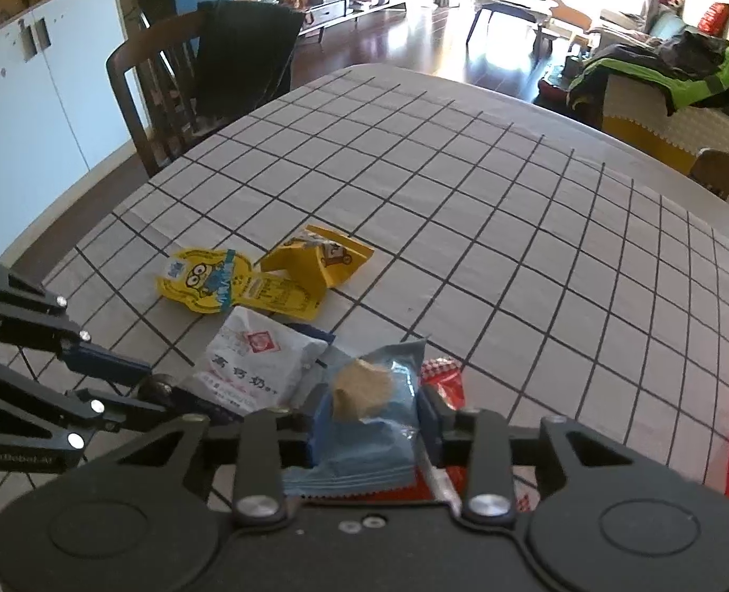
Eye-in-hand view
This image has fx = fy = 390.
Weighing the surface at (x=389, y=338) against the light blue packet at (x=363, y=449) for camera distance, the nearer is the light blue packet at (x=363, y=449).
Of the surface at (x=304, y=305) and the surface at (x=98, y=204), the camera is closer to the surface at (x=304, y=305).
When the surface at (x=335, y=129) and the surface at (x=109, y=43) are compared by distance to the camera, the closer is the surface at (x=335, y=129).
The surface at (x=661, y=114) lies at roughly 117 centimetres from the camera.
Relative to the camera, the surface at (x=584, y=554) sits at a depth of 4 centimetres.
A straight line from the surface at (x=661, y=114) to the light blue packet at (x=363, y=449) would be 182 centimetres long.
